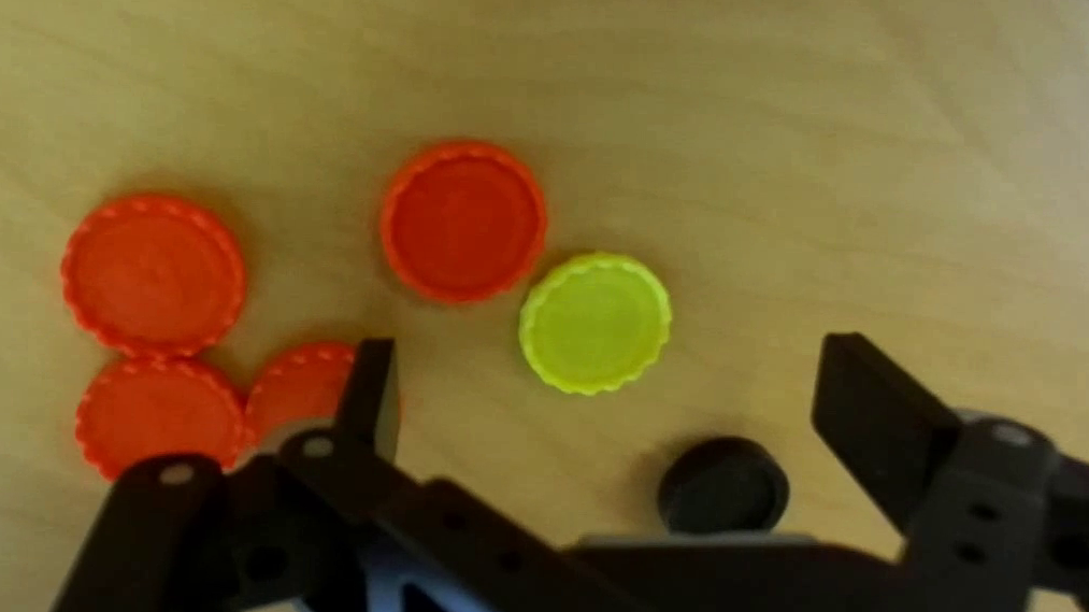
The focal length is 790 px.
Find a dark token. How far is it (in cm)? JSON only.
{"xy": [722, 487], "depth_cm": 18.6}
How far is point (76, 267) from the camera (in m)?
0.140
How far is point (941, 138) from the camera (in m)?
0.163
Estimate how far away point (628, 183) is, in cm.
15.6
